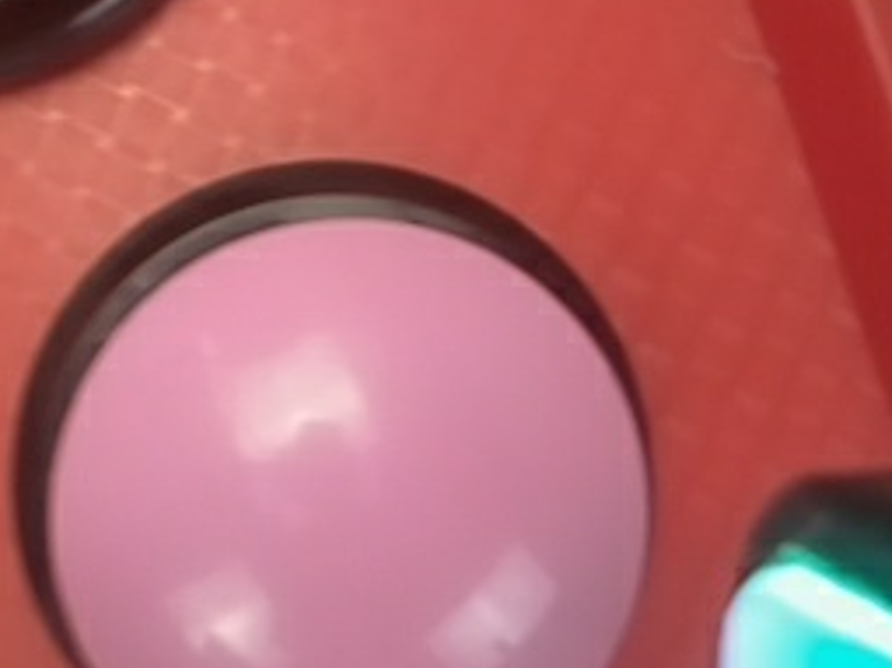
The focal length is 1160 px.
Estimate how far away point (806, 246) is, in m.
0.175
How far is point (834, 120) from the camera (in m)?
0.167
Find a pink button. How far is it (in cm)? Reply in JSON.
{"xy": [341, 501], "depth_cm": 13.3}
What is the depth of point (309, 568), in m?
0.133
